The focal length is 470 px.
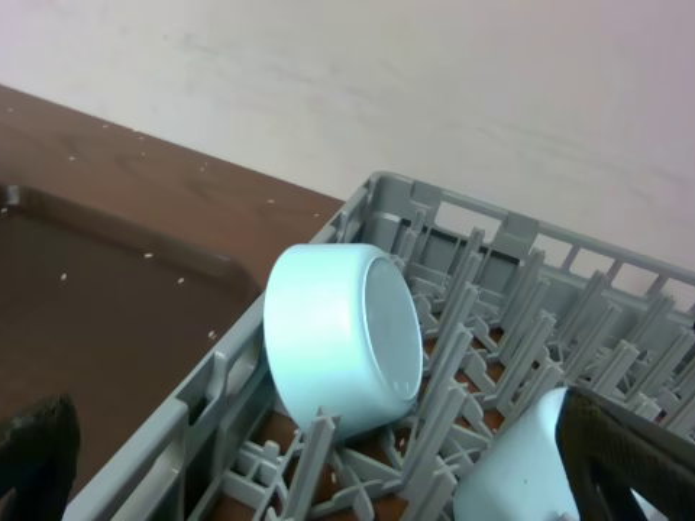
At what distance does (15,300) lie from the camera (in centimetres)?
32.5

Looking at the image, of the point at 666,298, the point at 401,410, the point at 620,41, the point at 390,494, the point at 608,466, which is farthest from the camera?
the point at 620,41

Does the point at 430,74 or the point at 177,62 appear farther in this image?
the point at 177,62

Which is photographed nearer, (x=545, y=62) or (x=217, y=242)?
(x=217, y=242)

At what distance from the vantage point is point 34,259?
37.0 cm

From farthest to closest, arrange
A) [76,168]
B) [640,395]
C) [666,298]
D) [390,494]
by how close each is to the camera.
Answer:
[76,168], [666,298], [640,395], [390,494]

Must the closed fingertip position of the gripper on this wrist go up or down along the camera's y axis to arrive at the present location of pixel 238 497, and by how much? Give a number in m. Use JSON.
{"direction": "down", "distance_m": 0.091}

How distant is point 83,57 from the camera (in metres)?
0.655

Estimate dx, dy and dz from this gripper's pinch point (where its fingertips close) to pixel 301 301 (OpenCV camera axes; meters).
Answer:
(-0.017, -0.014, 0.139)

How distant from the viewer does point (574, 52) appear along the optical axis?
1.649ft

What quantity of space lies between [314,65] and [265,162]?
0.146 m

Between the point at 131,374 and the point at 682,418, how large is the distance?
14.87 inches

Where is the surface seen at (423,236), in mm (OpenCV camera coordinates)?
(75, -24, 474)

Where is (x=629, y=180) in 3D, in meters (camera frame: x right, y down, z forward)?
(0.312, -0.090, 0.539)

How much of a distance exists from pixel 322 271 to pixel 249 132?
1.458 feet

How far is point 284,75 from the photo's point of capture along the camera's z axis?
1.935 ft

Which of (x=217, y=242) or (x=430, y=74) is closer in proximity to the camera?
(x=217, y=242)

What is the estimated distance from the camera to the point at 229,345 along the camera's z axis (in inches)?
8.31

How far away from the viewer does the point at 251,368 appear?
0.803ft

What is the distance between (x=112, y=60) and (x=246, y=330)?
1.975 ft

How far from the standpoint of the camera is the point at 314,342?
0.742 feet

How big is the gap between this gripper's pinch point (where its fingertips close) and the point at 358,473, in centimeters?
20.7

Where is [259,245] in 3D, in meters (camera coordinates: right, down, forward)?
(-0.091, -0.016, 0.484)

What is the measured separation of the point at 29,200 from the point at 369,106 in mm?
388

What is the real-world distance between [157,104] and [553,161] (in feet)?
1.740

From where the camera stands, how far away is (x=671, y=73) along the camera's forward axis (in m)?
0.490

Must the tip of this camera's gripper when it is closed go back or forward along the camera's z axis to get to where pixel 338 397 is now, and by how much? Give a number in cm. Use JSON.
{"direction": "forward", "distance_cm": 13.1}
